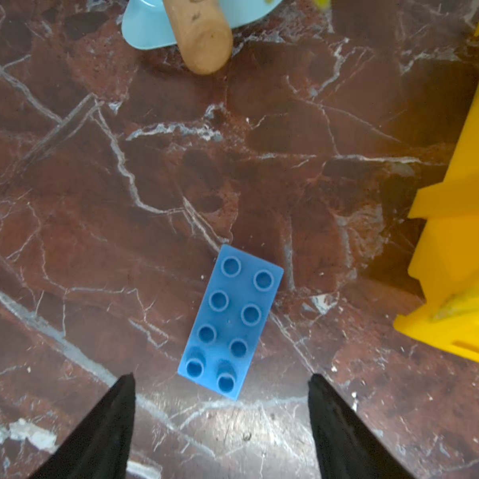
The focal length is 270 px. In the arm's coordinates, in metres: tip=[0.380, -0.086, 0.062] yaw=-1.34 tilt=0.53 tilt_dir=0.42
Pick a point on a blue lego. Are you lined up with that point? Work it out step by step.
Blue lego: pixel (230, 321)
Spot straight below the gripper: (226, 355)
Offset right in the image ~ 0.002 m
Offset up in the image ~ 0.015 m
Image right, in the arm's axes = (cos(yaw), sin(yaw)) = (cos(-1.34), sin(-1.34)) = (0.229, -0.973)
Image up, in the arm's axes = (-sin(yaw), cos(yaw)) = (0.973, 0.229)
Move = offset right * image right + offset up * image up = 0.002 * (0.229, -0.973) + 0.015 * (0.973, 0.229) = (0.015, 0.001) m
Target = tip + move = (0.380, -0.086) + (0.015, 0.001) = (0.395, -0.085) m
Distance to move = sqrt(0.015**2 + 0.001**2) = 0.015 m
Lined up (within 0.02 m)? 0.015 < 0.02, so yes
